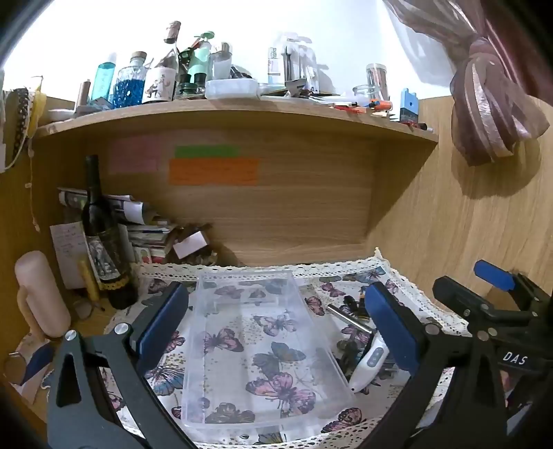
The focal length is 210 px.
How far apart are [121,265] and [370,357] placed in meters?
0.448

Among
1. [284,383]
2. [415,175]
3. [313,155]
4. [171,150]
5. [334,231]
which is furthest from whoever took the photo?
[334,231]

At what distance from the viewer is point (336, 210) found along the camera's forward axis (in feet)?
1.811

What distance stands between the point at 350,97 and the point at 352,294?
1.289 ft

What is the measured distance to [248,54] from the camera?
397 millimetres

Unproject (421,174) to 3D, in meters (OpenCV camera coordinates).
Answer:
(0.306, -0.101, 0.365)

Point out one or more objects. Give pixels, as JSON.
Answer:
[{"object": "shelf", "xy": [235, 117]}, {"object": "curtain knot", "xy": [491, 114]}]

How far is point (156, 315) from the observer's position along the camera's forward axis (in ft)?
0.231

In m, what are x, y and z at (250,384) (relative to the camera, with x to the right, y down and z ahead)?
(-0.035, 0.214, 0.218)

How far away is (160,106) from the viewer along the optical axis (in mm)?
213

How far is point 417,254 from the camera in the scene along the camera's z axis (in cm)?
38.0

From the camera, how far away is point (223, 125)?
15.17 inches

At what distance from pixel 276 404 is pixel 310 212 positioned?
17.33 inches

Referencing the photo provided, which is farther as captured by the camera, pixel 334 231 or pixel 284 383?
pixel 334 231

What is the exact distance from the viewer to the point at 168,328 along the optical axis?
2.96 inches

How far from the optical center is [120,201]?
319mm

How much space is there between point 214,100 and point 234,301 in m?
0.345

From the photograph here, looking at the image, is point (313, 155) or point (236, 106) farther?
point (313, 155)
